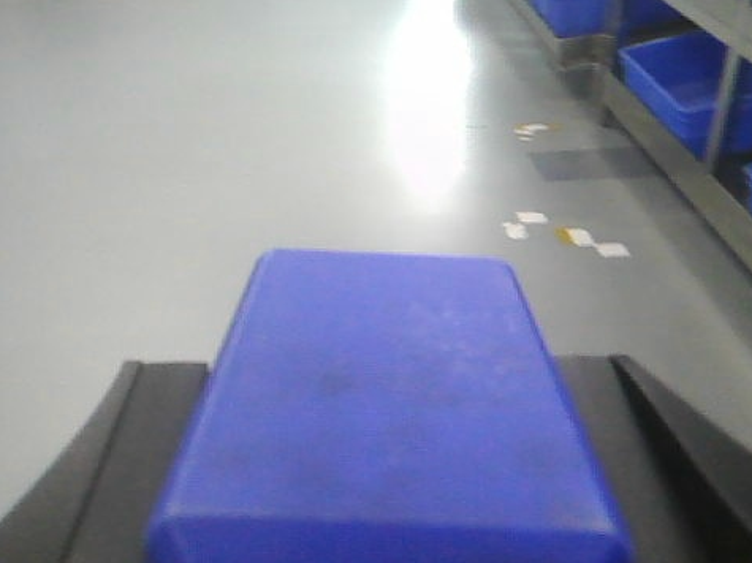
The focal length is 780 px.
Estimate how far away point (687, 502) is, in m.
0.082
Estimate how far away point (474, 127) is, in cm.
237.5
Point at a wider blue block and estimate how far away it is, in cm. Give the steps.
Location: (385, 449)
Opposite edges: (190, 427), (580, 427)
Size in pixels = 580 - 190 = 390 px
True size ~ 4.1 cm
Depth = focal length * true size / size in pixels = 780 * 4.1 / 390 = 8.2 cm
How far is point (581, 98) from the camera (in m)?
2.548
